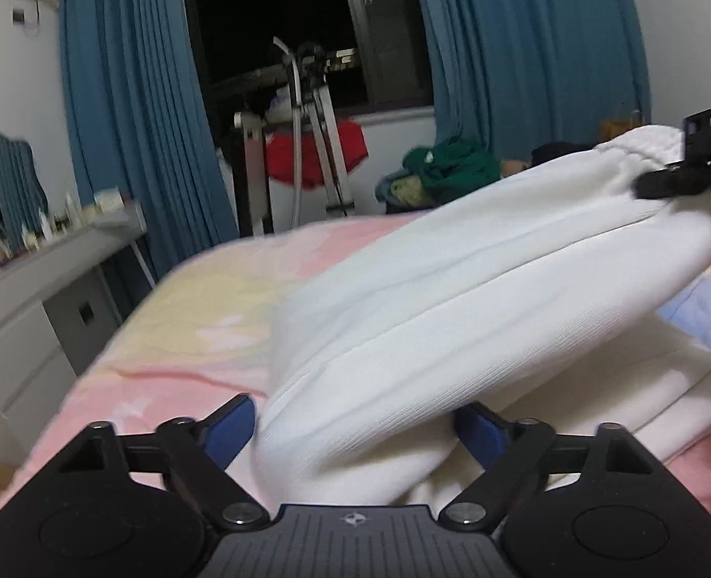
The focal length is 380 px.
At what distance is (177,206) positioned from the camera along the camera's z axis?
1892 millimetres

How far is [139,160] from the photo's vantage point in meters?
1.80

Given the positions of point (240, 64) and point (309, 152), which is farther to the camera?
point (240, 64)

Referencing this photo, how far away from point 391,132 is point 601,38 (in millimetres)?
1389

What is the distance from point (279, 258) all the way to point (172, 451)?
1.828ft

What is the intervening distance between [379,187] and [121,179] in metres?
1.45

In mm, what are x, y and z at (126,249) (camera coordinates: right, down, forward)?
(-1313, -240, 1909)

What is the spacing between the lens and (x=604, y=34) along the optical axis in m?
1.43

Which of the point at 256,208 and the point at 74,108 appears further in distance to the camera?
the point at 74,108

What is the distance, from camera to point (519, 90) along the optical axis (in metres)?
1.63

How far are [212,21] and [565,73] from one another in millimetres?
1999

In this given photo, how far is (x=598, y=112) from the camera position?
5.393 feet

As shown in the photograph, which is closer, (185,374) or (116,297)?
(185,374)

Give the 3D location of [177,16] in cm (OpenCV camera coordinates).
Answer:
(-97.3, -150.8, 152.9)

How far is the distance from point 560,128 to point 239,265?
1.85m

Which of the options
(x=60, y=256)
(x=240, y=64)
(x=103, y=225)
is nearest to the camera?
(x=60, y=256)

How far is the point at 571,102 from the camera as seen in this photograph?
163.6 cm

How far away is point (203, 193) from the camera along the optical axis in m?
1.88

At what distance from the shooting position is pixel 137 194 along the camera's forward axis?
1.84m

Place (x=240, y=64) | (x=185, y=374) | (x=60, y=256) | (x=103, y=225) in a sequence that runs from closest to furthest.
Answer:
(x=185, y=374), (x=60, y=256), (x=103, y=225), (x=240, y=64)

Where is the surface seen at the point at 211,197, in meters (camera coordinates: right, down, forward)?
(-0.758, -0.488, 1.884)

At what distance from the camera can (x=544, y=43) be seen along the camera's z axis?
1.50m

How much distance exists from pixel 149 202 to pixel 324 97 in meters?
1.25
